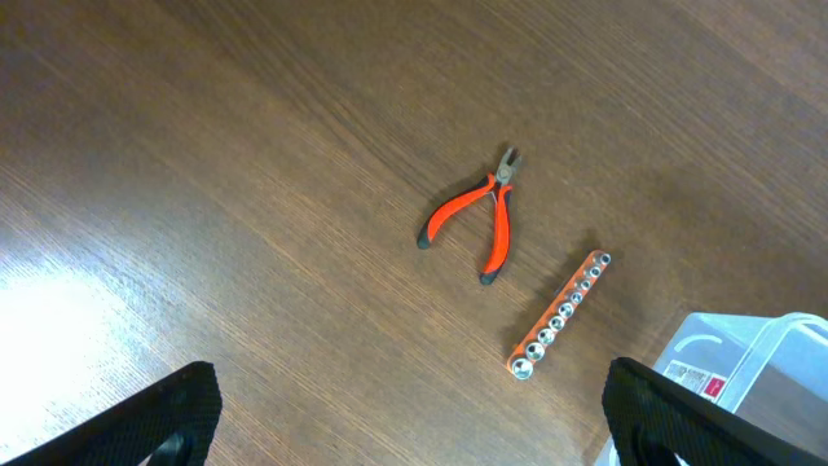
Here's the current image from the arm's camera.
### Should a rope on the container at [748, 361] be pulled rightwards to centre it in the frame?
no

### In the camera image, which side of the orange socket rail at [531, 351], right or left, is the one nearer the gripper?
left

